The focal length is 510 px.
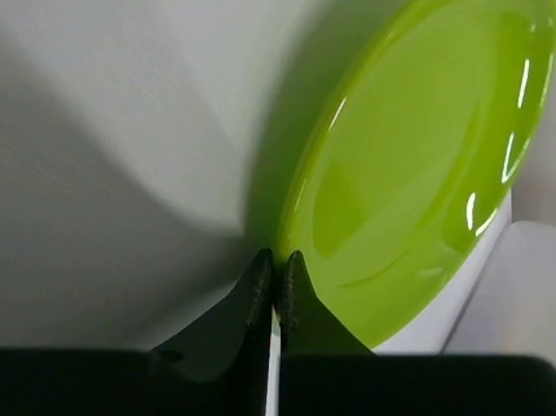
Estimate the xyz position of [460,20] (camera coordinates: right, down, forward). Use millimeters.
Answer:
(64, -66, 174)

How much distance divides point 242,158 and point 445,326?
28.4 cm

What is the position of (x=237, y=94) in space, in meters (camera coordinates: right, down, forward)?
(-0.009, -0.027, 0.120)

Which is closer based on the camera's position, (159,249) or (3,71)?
(3,71)

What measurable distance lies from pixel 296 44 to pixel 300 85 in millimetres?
12

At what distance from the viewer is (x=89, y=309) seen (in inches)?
4.25

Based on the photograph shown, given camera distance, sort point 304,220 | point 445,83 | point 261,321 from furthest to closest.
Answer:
point 445,83, point 304,220, point 261,321

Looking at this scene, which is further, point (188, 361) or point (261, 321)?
point (261, 321)

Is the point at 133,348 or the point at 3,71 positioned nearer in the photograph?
the point at 3,71

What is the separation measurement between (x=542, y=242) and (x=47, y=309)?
0.379m

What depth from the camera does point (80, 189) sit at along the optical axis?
0.317 ft

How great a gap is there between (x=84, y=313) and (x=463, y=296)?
1.065 ft

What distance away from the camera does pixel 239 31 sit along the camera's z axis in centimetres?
11.3

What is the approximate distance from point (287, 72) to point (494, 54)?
114 millimetres

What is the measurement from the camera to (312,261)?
17.3 cm

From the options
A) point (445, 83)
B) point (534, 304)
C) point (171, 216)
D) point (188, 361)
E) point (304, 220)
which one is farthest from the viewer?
point (534, 304)

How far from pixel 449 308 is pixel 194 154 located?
0.287 meters

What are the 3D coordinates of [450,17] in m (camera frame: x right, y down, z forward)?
(0.059, -0.065, 0.170)

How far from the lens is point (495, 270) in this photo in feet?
1.281

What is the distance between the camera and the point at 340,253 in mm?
188

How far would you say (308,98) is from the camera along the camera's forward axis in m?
0.141

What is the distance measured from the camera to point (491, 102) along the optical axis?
0.220 m

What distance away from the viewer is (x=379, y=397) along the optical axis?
3.2cm
